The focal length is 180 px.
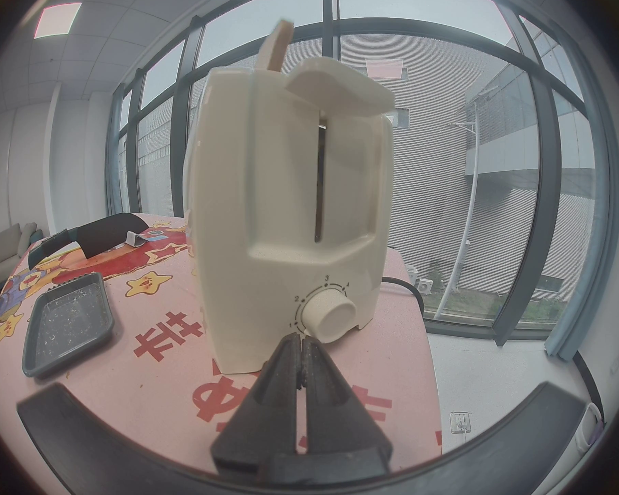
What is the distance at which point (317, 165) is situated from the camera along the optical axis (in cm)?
8.1

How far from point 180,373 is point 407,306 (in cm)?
20.7

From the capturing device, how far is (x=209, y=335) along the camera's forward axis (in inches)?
3.11

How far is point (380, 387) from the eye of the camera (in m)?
0.089

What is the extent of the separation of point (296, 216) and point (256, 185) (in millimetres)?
23

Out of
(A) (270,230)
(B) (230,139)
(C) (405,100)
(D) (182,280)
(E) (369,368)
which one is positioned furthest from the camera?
(C) (405,100)

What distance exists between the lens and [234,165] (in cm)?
6.0

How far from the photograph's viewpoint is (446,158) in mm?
776

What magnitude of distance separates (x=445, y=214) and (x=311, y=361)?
1149 mm

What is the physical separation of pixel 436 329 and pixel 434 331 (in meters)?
0.020

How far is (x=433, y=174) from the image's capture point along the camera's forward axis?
83.4cm

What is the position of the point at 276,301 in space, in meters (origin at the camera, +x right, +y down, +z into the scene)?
(-0.016, 0.027, 0.085)

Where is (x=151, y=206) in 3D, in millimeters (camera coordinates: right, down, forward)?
(-2138, -565, 1860)

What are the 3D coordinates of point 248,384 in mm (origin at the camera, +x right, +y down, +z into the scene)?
(-36, 83, 87)

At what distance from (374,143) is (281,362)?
124 mm

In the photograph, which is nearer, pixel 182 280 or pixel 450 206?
pixel 182 280

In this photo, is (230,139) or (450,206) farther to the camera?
(450,206)

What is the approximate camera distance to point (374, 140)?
0.093 metres

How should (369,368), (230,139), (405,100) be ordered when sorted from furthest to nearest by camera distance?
1. (405,100)
2. (369,368)
3. (230,139)

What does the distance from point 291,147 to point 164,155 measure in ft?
7.869

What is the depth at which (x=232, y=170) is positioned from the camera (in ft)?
0.199

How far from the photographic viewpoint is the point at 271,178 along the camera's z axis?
71mm

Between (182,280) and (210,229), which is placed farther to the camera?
(182,280)
